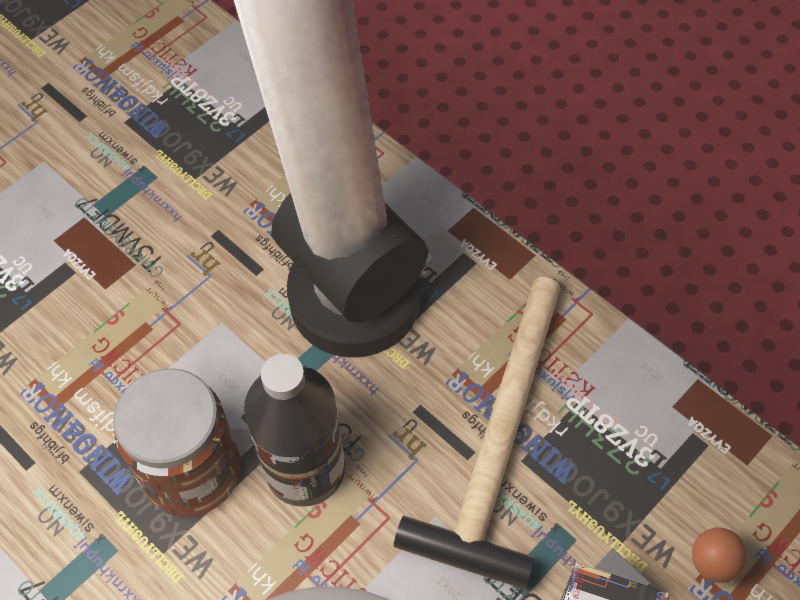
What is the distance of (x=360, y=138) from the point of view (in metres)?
0.777

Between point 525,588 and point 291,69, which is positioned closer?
point 291,69

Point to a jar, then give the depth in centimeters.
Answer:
[177, 442], 83.9 centimeters

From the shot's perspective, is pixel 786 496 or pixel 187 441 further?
pixel 786 496

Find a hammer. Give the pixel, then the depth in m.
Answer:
(491, 463), 0.927 m

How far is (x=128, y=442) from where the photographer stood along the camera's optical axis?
0.839 m

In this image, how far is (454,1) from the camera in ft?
7.483

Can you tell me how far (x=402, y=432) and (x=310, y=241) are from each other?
7.51 inches

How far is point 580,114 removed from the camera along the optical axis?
2.133 metres

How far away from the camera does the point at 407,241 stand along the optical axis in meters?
0.903

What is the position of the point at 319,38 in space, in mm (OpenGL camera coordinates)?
(-48, 155, -668)

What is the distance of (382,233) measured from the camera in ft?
2.954

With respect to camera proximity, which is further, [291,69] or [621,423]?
[621,423]

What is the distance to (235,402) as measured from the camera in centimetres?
98.5

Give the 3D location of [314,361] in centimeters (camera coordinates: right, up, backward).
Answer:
(-7.6, -5.5, -100.4)

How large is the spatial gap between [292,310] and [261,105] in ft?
0.863

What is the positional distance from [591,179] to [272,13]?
4.845ft

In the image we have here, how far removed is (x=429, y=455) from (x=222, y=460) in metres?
0.180

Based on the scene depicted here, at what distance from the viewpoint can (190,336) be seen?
1018mm
